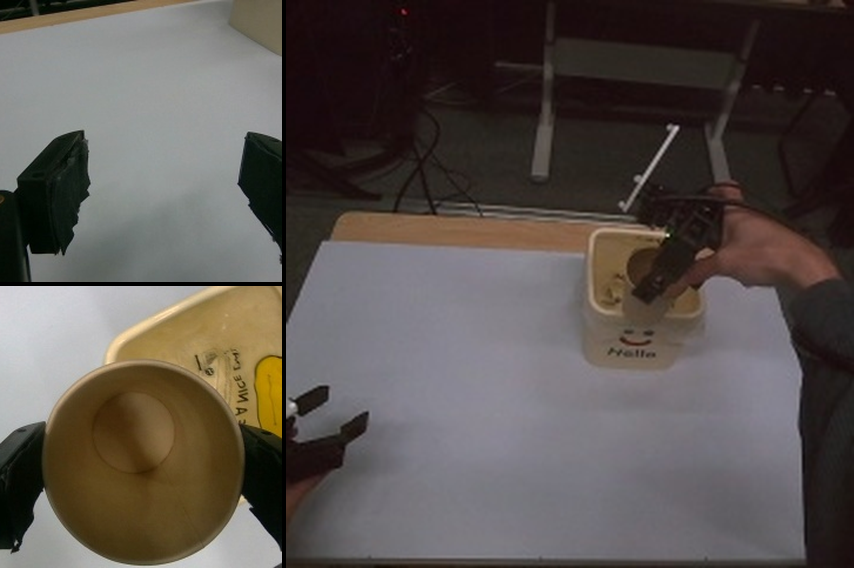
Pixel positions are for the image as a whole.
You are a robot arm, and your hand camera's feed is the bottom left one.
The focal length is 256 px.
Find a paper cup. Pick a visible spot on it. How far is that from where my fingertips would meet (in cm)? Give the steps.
Where the fingertips would meet: at (133, 441), depth ≈ 11.2 cm
Paper cup: at (141, 462), depth ≈ 16.9 cm
Ahead = object depth - fingertip depth = 16.9 - 11.2 = 5.7 cm
Right of the fingertips ≈ 1.0 cm
Down from the fingertips ≈ 1.7 cm
Straight-line distance = √(ahead² + right² + down²) = √(5.7² + 1.0² + 1.7²) = 6.0 cm
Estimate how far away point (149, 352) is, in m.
0.260
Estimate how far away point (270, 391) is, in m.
0.259
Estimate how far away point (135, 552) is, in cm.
8.9
